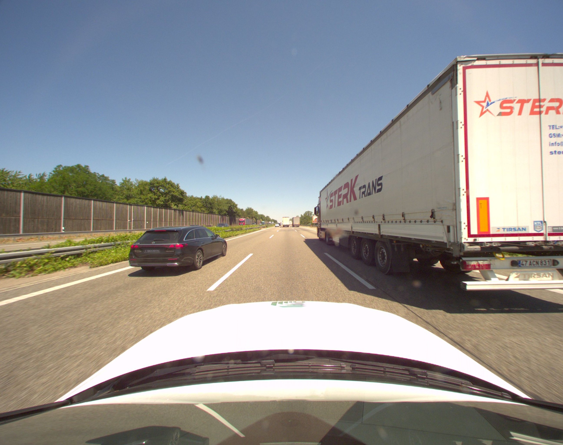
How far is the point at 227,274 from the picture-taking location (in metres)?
6.41

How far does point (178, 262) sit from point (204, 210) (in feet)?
234

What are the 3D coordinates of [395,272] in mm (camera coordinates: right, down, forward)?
(2832, 1286, 5402)

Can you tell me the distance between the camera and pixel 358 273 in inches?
244

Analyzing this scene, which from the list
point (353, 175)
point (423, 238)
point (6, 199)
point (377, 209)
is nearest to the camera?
point (423, 238)

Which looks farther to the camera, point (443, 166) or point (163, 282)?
point (163, 282)

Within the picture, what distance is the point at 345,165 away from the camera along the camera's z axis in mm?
9302

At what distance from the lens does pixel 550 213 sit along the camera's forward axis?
2248 mm

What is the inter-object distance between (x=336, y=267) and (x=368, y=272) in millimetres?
1111

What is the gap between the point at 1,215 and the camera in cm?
2119

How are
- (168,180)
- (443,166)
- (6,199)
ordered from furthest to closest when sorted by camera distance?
(168,180) > (6,199) > (443,166)

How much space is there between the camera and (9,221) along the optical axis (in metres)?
21.7

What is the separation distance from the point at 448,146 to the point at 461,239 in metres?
1.47

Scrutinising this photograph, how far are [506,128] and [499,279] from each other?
4074mm

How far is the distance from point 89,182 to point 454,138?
5110cm

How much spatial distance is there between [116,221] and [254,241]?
30.3 metres

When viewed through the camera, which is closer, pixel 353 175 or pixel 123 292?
pixel 123 292

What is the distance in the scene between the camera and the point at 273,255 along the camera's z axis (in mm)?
9964

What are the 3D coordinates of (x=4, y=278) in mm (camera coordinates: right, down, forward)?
(-8229, 1655, 6172)

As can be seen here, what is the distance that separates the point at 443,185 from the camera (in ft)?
11.6

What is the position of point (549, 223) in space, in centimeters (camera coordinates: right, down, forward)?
(284, 3, 226)

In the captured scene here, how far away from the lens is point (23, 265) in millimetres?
6818

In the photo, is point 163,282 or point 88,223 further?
point 88,223
